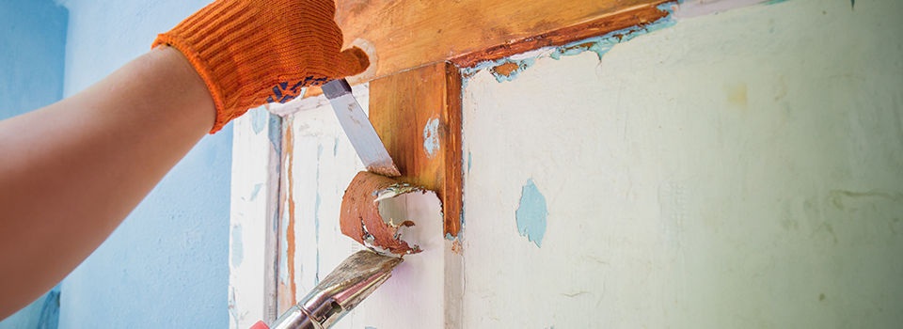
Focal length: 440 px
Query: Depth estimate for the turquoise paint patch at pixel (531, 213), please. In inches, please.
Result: 13.2 inches
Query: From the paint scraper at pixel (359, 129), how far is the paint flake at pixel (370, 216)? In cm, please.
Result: 7.5 centimeters
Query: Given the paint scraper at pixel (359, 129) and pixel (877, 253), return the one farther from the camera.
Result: the paint scraper at pixel (359, 129)
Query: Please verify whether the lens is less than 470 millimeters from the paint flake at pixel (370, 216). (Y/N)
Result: Y
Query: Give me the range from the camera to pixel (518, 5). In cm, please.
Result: 32.3 centimeters
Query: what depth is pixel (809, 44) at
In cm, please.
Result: 25.5 centimeters
